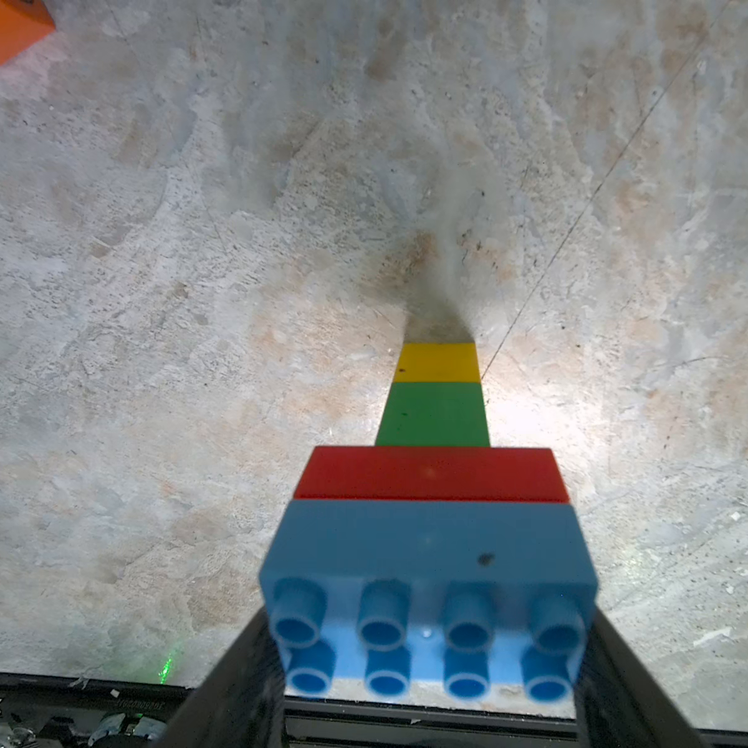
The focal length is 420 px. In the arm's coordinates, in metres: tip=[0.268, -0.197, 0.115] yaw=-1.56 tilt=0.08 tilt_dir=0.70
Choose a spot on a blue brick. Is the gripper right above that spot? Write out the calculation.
Blue brick: at (442, 578)
Spot straight below the gripper: (429, 620)
Offset right in the image ≈ 0.003 m
Offset up in the image ≈ 0.024 m
Image right, in the arm's axes = (cos(yaw), sin(yaw)) = (cos(-1.56), sin(-1.56)) = (0.011, -1.000)
Image up, in the arm's axes = (-sin(yaw), cos(yaw)) = (1.000, 0.011)
Move = offset right × image right + offset up × image up = 0.003 × (0.011, -1.000) + 0.024 × (1.000, 0.011) = (0.024, -0.003) m
New position = tip + move = (0.268, -0.197) + (0.024, -0.003) = (0.292, -0.200) m
Distance to move = √(0.024² + (-0.003)²) = 0.024 m
Lined up (within 0.02 m)? 0.024 ≥ 0.02, so no
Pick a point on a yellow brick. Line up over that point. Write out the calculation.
Yellow brick: at (430, 362)
Spot straight below the gripper: (429, 620)
Offset right in the image ≈ -0.004 m
Offset up in the image ≈ 0.025 m
Image right, in the arm's axes = (cos(yaw), sin(yaw)) = (cos(-1.56), sin(-1.56)) = (0.011, -1.000)
Image up, in the arm's axes = (-sin(yaw), cos(yaw)) = (1.000, 0.011)
Move = offset right × image right + offset up × image up = -0.004 × (0.011, -1.000) + 0.025 × (1.000, 0.011) = (0.025, 0.004) m
New position = tip + move = (0.268, -0.197) + (0.025, 0.004) = (0.293, -0.193) m
Distance to move = √(0.025² + 0.004²) = 0.025 m
Lined up to begin with (within 0.02 m)? 0.025 ≥ 0.02, so no
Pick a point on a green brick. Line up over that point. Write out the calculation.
Green brick: at (434, 414)
Spot straight below the gripper: (429, 620)
Offset right in the image ≈ -0.001 m
Offset up in the image ≈ 0.021 m
Image right, in the arm's axes = (cos(yaw), sin(yaw)) = (cos(-1.56), sin(-1.56)) = (0.011, -1.000)
Image up, in the arm's axes = (-sin(yaw), cos(yaw)) = (1.000, 0.011)
Move = offset right × image right + offset up × image up = -0.001 × (0.011, -1.000) + 0.021 × (1.000, 0.011) = (0.021, 0.001) m
New position = tip + move = (0.268, -0.197) + (0.021, 0.001) = (0.289, -0.196) m
Distance to move = √(0.021² + 0.001²) = 0.021 m
Lined up to begin with (within 0.02 m)? 0.021 ≥ 0.02, so no
